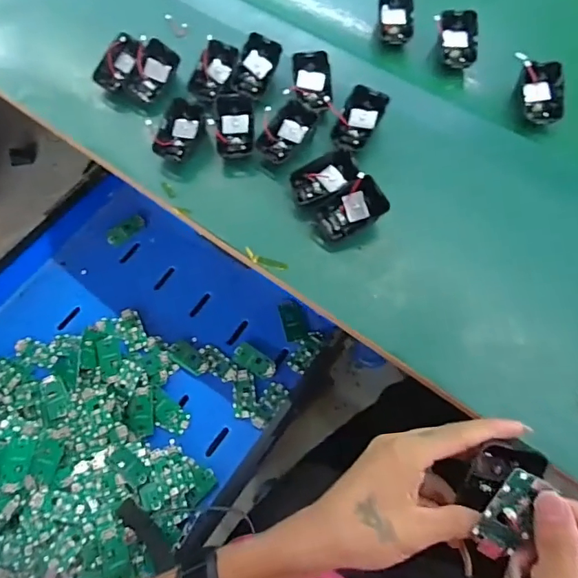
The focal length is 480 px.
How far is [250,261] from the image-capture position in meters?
0.490

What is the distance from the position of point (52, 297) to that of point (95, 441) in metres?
0.233

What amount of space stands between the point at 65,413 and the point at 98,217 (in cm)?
31.4

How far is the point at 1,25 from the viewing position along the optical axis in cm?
63.0

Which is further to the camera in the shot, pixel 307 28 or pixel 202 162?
pixel 307 28

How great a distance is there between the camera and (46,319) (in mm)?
686

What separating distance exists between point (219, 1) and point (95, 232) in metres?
0.389

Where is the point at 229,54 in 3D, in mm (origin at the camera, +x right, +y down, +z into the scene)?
(-71, -273, 542)

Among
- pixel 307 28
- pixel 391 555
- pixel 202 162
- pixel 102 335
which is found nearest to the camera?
pixel 391 555

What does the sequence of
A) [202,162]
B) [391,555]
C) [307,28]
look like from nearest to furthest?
[391,555] < [202,162] < [307,28]

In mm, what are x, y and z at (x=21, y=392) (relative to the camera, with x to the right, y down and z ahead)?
(-374, 144, 640)

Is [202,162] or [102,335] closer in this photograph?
[202,162]

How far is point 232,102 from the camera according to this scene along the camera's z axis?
0.510 meters

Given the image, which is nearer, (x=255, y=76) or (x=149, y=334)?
(x=255, y=76)

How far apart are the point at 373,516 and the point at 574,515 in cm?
12.6

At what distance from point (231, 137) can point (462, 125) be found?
26.9 centimetres

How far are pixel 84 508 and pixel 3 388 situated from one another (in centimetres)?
20.8

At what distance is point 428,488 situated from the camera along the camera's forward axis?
0.364 metres

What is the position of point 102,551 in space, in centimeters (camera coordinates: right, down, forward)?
(-22.0, 30.7, 55.0)

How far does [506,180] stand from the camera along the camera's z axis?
549 mm

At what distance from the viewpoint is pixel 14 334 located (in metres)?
0.672

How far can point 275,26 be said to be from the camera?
1.976 feet

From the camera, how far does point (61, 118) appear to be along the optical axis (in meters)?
0.559
